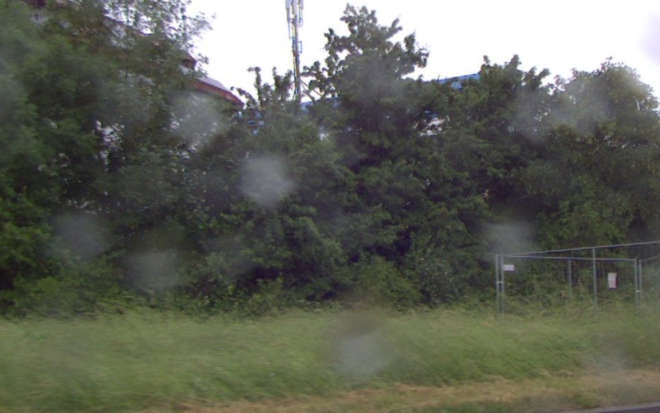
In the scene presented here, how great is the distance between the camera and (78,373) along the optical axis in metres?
6.38

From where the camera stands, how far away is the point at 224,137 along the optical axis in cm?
2412

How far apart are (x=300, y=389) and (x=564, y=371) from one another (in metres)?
3.50

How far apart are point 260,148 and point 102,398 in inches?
678

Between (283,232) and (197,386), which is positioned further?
(283,232)

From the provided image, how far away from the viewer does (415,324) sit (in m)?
9.11

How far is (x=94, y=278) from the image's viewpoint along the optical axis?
1789 cm

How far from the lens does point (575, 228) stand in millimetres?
25177

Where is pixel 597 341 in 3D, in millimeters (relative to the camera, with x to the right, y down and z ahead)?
(3713, 1786, 9572)

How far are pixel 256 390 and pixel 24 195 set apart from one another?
13.2 meters

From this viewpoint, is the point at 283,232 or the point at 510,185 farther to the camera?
the point at 510,185

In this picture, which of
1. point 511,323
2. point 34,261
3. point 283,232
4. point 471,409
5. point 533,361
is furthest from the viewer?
point 283,232

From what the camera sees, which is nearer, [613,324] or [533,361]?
[533,361]

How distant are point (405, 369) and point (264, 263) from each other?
1297cm

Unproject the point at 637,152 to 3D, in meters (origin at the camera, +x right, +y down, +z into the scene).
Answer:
(11.05, -1.84, 25.31)

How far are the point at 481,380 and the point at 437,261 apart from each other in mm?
15120

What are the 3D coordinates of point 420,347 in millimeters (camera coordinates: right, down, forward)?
(1080, 1598, 8229)

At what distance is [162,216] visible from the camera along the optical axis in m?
19.8

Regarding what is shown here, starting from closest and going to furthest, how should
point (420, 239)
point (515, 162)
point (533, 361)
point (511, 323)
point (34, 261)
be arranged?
point (533, 361), point (511, 323), point (34, 261), point (420, 239), point (515, 162)

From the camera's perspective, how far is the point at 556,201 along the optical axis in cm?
2459

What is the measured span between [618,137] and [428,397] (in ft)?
80.8

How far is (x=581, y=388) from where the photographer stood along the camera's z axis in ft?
24.5

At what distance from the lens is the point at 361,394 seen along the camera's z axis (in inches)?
273
